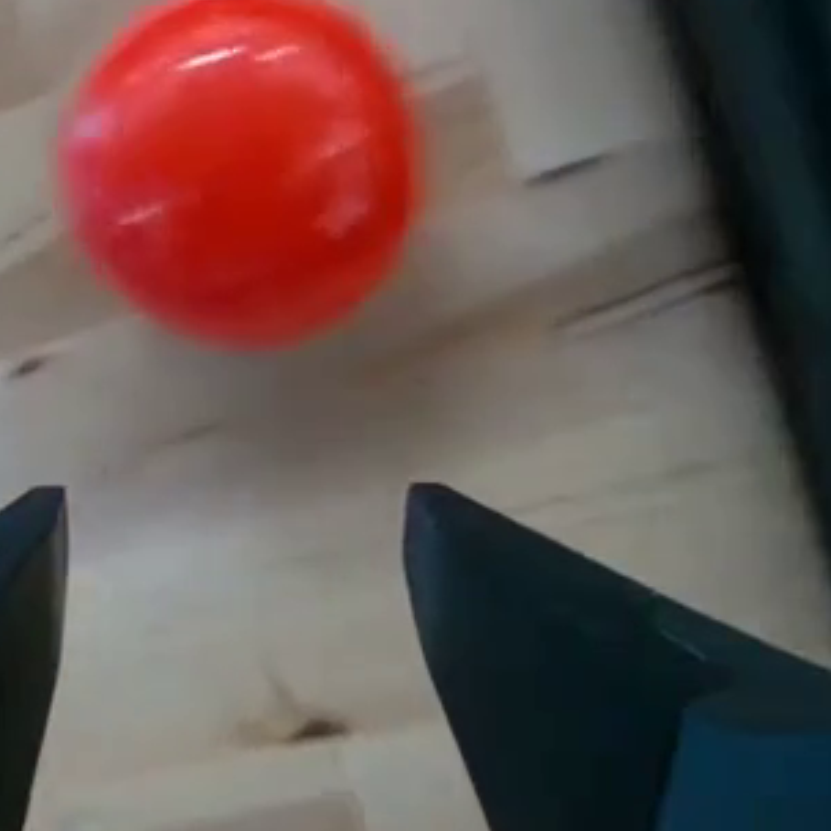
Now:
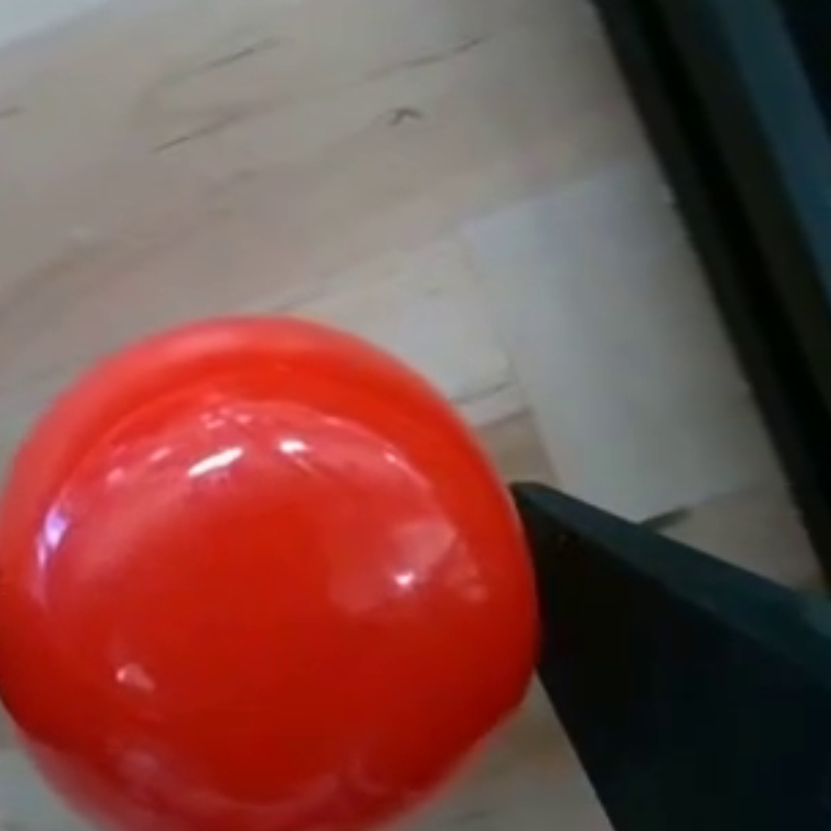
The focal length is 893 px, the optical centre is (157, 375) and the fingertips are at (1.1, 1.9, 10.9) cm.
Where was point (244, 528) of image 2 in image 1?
[213, 107]
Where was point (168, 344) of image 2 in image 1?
[190, 0]
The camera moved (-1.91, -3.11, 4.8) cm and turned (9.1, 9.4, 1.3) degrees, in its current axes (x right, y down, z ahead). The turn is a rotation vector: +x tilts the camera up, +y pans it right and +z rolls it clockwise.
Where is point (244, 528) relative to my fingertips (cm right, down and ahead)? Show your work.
Same point in image 1: (213, 107)
Lens distortion: small
With the camera's turn undone = (213, 107) rotated by (-9.1, -9.4, -1.3) degrees = (62, 256)
Disparity in y = 256 - 528 = -272 px
Pixels from centre = 256 - 375 = -119 px
Depth = (focal length * move down - pixels from centre * move ahead) / disparity = (893 * (-3.11) - (-119) * 4.8) / (-272) = (-2777.23 - (-571.2)) / (-272) = -2206.03 / (-272) = 8.1 cm
Right of the camera = (x - centre x) * depth / focal length = (244 - 157) * 8.1 / 893 = 0.8 cm
Down from the camera = (y - centre y) * depth / focal length = (528 - 375) * 8.1 / 893 = 1.4 cm
From the fingertips = (right, down, depth) - fingertips = (0.8, 1.4, 8.1) - (1.1, 1.9, 10.9) = (-0.3, -0.5, -2.8) cm
Between the fingers? maybe
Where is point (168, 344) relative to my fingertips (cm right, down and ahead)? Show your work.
Same point in image 1: (190, 0)
Lens distortion: small
With the camera's turn undone = (190, 0) rotated by (-9.1, -9.4, -1.3) degrees = (38, 157)
Disparity in y = 157 - 344 = -187 px
Pixels from centre = 157 - 375 = -218 px
Depth = (focal length * move down - pixels from centre * move ahead) / disparity = (893 * (-3.11) - (-218) * 4.8) / (-187) = (-2777.23 - (-1046.4)) / (-187) = -1730.83 / (-187) = 9.3 cm
Right of the camera = (x - centre x) * depth / focal length = (168 - 157) * 9.3 / 893 = 0.1 cm
Down from the camera = (y - centre y) * depth / focal length = (344 - 375) * 9.3 / 893 = -0.3 cm
From the fingertips = (right, down, depth) - fingertips = (0.1, -0.3, 9.3) - (1.1, 1.9, 10.9) = (-1.0, -2.2, -1.6) cm
Between the fingers? no
